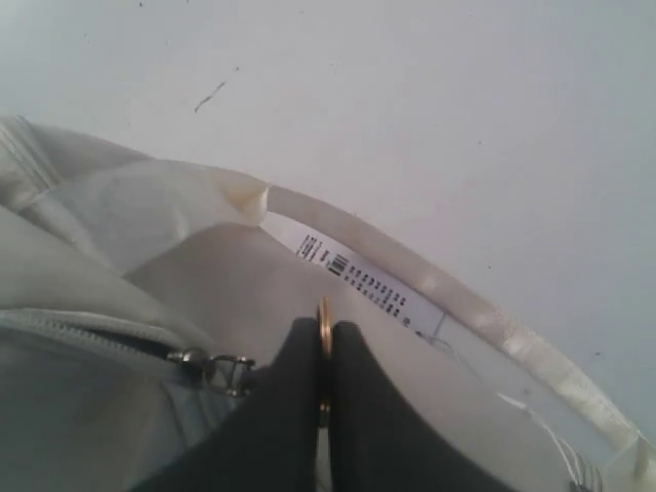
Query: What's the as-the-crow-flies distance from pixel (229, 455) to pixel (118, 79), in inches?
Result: 12.4 inches
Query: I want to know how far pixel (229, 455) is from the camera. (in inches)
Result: 2.6 inches
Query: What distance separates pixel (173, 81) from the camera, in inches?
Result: 12.9 inches
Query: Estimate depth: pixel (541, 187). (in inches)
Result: 11.7 inches
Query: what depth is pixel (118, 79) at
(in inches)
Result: 12.9 inches
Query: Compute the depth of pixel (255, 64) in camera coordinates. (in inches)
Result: 12.9 inches
